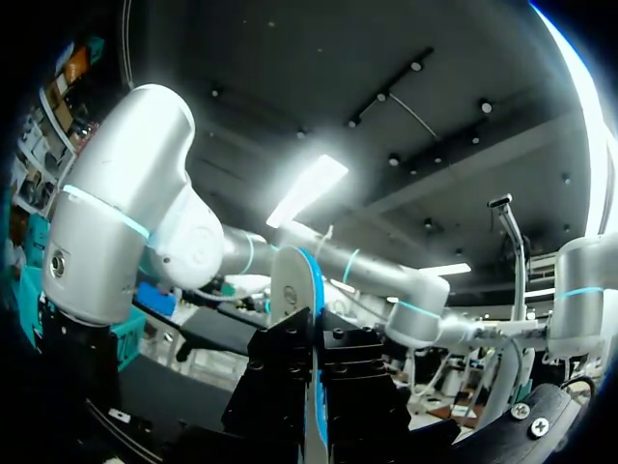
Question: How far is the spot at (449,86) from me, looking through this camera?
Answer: 1.0 m

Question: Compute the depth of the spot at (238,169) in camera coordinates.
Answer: 2.9 m

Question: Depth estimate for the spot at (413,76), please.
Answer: 1.1 m

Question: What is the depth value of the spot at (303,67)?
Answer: 1.3 m

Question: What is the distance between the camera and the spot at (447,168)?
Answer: 1.6 m

